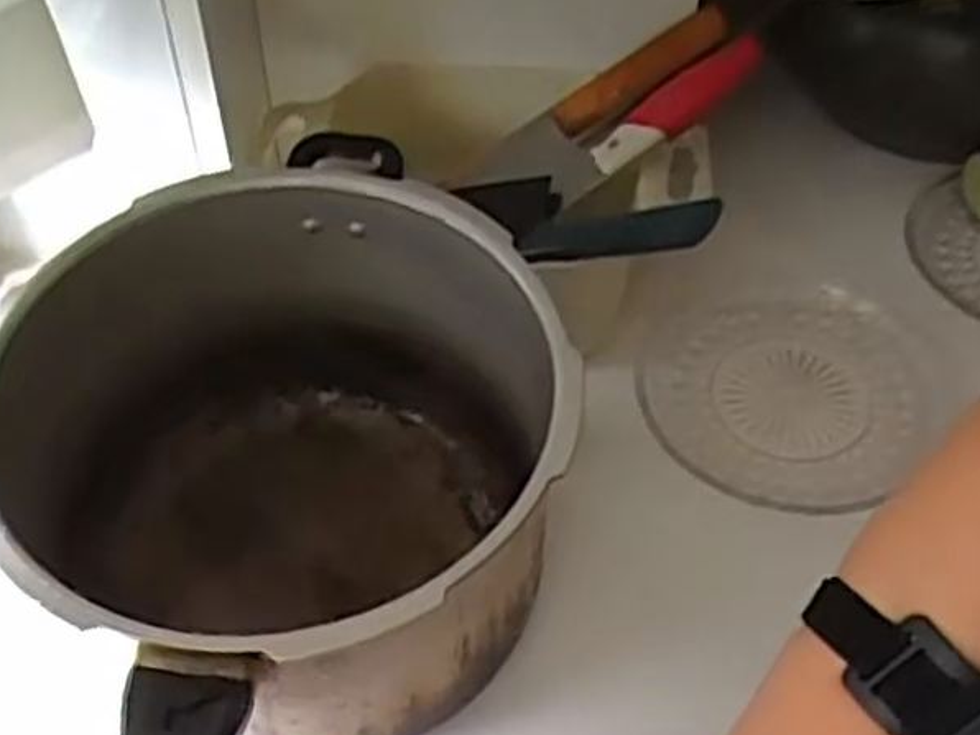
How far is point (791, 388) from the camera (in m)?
0.744
